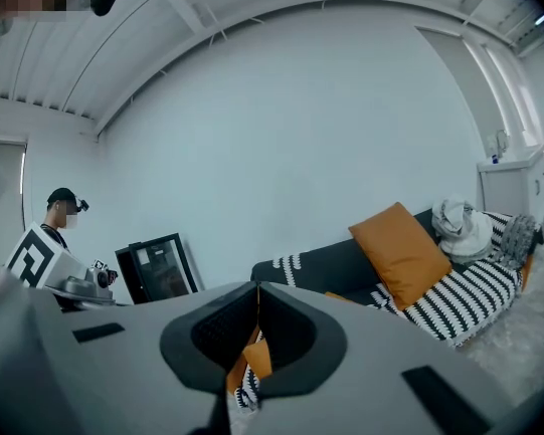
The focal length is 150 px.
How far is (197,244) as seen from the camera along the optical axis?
1.14 metres

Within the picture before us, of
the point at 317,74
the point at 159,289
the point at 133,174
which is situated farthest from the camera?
the point at 133,174

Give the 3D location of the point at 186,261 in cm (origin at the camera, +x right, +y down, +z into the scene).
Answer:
(-67.0, 35.9, 108.2)

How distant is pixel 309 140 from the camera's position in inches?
35.45

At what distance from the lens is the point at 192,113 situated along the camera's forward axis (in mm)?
1008

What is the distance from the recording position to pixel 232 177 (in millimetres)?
1016

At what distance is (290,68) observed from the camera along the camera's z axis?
836 mm

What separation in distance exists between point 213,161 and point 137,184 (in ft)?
3.17

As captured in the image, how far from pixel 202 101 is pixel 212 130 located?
31.1 cm

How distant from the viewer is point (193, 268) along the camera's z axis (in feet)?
3.89

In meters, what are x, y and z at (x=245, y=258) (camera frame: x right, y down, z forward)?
(-0.188, 0.301, 1.079)

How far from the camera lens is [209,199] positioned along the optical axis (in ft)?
3.51

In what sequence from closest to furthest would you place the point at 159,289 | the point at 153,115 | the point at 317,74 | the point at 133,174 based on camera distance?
the point at 317,74
the point at 159,289
the point at 153,115
the point at 133,174

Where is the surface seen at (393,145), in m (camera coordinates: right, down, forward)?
(0.818, -0.466, 0.804)

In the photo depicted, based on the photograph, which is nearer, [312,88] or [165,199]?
[312,88]

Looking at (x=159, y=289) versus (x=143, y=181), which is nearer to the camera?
(x=159, y=289)

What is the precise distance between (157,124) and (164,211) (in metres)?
0.87

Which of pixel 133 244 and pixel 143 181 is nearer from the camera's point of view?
pixel 133 244

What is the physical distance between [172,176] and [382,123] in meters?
1.65

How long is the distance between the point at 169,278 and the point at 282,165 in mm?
1189

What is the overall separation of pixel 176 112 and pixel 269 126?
2.975 feet

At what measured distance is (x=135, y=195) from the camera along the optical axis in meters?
1.22

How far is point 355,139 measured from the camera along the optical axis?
2.781ft
